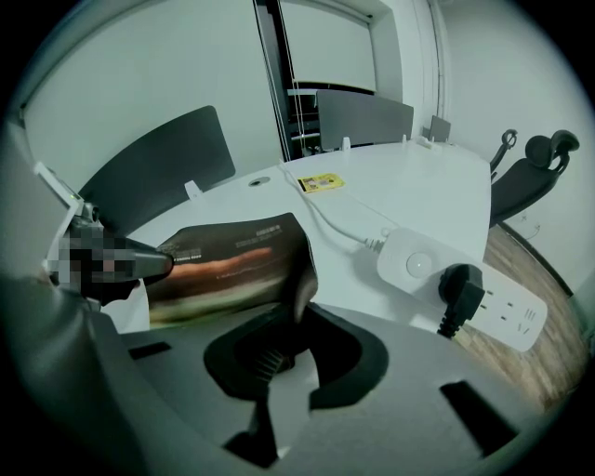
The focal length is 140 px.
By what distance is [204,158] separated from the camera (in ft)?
1.144

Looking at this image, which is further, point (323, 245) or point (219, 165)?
point (219, 165)

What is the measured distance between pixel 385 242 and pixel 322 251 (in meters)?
0.078

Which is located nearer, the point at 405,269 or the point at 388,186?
the point at 405,269

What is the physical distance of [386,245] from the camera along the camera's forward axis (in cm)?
11.3

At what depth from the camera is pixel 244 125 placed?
1.611 feet

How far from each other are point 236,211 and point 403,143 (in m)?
1.020

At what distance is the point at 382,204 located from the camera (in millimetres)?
224

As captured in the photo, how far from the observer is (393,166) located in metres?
0.358

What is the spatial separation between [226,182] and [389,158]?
59.9 centimetres

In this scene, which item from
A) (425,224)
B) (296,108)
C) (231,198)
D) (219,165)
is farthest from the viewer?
(296,108)

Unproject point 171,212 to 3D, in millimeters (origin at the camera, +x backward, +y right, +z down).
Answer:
(-354, -415, -66)

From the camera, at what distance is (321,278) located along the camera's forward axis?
0.478 ft

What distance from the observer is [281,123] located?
1.842 feet

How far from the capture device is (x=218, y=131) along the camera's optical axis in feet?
1.071

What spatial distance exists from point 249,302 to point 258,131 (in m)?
0.680

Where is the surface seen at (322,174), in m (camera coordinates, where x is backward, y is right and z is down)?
(-0.350, 0.058, -0.154)

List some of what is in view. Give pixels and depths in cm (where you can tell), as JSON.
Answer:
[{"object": "black plug", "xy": [462, 288]}, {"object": "small yellow card", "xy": [321, 182], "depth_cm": 30.8}, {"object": "power strip", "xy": [414, 263], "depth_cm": 9.7}, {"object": "white cable", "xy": [337, 228]}]
